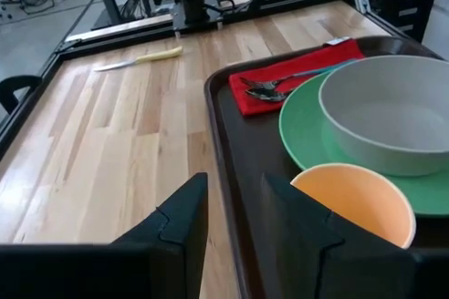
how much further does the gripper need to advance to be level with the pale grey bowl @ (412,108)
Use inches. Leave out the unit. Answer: 10.5
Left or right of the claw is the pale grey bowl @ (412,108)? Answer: right
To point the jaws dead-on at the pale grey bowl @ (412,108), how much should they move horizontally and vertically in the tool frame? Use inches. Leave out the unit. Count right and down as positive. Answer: 9.6, 1.4
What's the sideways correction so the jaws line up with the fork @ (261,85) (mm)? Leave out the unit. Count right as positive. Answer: 72
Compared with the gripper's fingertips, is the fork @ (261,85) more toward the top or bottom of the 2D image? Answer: top
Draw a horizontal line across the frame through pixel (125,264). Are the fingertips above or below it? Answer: above
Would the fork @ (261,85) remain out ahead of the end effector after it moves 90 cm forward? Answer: nope
